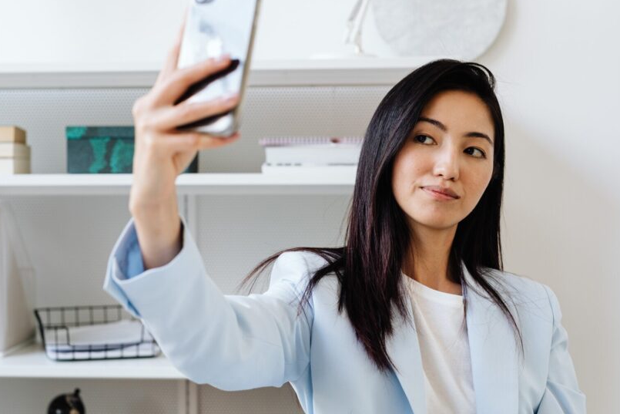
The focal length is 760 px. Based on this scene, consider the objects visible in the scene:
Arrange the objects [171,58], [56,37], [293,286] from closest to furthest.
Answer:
[171,58] < [293,286] < [56,37]

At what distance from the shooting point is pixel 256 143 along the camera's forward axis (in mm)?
2057

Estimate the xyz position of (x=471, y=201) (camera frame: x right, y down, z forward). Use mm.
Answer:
(251, -8, 1188)

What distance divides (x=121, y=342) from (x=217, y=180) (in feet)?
1.61

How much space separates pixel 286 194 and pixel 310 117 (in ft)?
0.72

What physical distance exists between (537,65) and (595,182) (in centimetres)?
34

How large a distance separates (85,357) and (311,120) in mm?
843

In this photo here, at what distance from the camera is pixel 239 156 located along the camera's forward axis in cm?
205

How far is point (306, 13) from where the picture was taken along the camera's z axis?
2.02 m

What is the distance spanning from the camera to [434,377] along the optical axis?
1.15 m

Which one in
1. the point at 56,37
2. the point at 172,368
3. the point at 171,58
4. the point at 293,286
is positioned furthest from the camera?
the point at 56,37

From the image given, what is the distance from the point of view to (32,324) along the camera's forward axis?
6.60 ft

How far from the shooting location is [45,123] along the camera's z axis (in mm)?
2072

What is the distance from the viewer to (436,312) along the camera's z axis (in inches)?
47.4

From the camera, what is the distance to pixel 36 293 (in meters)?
2.06

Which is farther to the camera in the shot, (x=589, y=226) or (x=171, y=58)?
(x=589, y=226)

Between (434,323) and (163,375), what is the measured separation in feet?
2.58

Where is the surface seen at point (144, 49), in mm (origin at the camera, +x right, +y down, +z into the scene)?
(-448, -425, 2035)

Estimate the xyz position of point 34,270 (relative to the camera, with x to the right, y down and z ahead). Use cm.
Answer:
(-75, 17, 204)

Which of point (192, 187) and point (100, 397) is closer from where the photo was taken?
point (192, 187)

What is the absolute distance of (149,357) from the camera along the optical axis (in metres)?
1.83

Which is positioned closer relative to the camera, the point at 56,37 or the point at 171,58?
the point at 171,58

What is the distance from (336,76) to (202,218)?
0.54m
